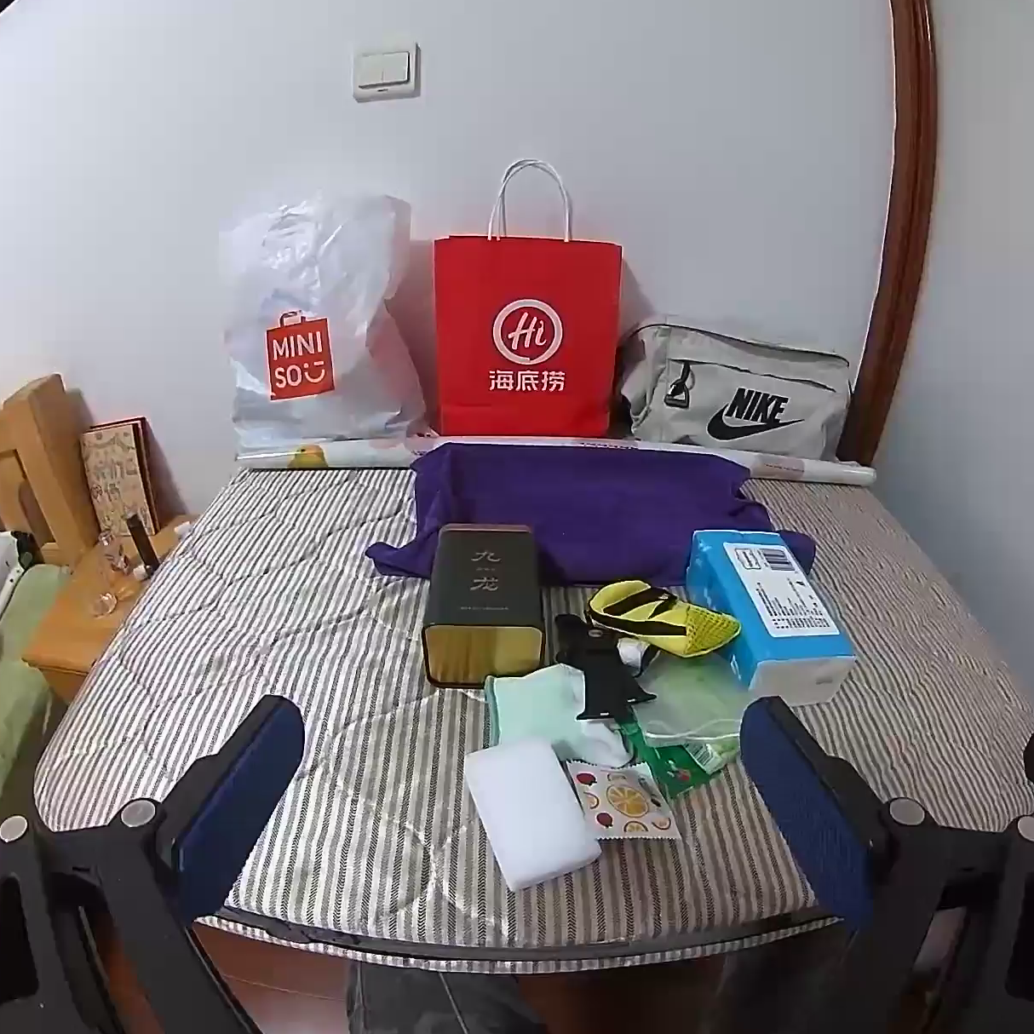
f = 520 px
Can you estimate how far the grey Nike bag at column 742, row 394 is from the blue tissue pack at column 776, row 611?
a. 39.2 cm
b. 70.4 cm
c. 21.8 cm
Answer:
a.
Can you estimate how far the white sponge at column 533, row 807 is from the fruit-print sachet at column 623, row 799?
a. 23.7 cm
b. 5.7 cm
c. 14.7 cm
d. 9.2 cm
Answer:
b.
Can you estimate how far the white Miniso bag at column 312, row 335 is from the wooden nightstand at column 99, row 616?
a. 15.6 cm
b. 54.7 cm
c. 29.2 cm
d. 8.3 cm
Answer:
b.
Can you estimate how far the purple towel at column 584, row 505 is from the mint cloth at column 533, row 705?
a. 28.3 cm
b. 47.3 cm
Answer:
a.
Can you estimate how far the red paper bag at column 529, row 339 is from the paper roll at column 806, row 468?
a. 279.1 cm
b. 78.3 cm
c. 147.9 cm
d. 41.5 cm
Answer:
d.
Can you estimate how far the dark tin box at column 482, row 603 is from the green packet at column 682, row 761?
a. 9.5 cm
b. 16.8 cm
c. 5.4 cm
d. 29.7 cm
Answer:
b.
